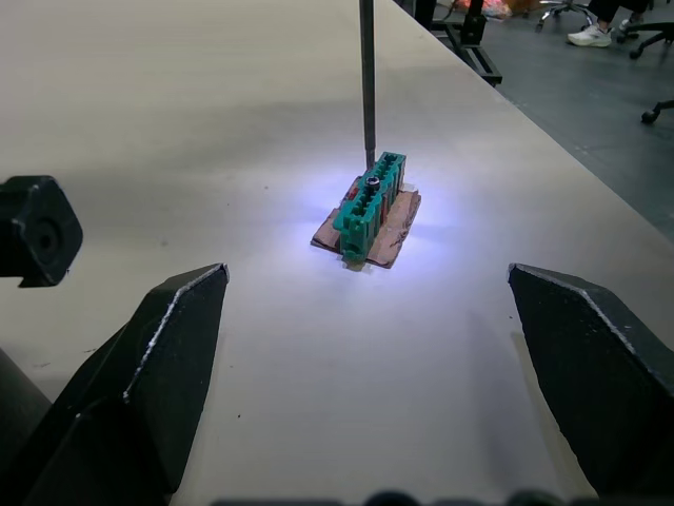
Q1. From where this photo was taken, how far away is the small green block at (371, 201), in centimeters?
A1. 13.6

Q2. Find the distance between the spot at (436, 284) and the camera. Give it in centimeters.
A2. 13.3

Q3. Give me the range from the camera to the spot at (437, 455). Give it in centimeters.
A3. 9.3

